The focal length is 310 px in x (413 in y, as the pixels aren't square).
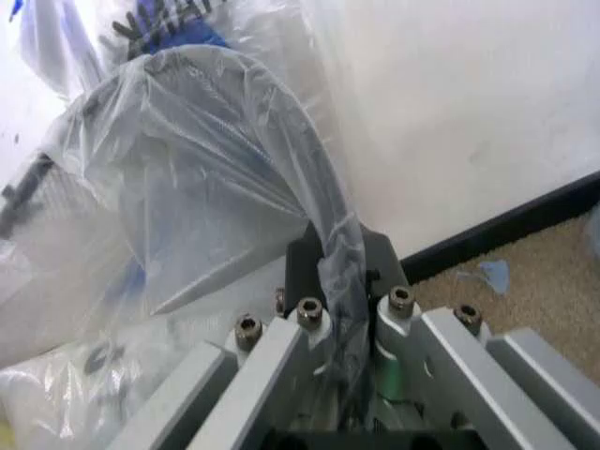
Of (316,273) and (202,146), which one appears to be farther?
(202,146)

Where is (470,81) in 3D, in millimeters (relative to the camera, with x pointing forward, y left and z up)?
(388, -222, 141)

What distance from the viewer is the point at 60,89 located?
36.0cm

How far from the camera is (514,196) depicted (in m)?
0.480

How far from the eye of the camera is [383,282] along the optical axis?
99mm

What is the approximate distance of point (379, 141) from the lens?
0.421m

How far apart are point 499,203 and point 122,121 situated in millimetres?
530

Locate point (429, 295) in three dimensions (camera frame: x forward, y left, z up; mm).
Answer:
(523, -228, -88)

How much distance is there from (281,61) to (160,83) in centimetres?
21.7

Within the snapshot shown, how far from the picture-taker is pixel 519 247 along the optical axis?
1.642 ft

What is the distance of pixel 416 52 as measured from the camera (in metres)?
0.368

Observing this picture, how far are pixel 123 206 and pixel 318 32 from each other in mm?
269

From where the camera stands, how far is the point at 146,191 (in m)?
0.166

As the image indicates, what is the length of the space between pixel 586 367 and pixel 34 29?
0.714m

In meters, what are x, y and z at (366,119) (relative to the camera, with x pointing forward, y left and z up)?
(0.405, -0.091, 0.108)

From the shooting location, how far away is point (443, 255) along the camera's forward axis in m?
0.521

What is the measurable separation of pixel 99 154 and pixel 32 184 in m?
0.044

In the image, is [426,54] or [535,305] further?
[535,305]

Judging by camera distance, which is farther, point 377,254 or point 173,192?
point 173,192

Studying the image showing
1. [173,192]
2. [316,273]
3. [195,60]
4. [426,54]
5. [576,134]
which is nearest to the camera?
[316,273]

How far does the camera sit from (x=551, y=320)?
1.388 ft

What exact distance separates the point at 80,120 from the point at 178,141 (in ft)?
0.173

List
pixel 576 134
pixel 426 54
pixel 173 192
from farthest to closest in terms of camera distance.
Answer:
pixel 576 134
pixel 426 54
pixel 173 192
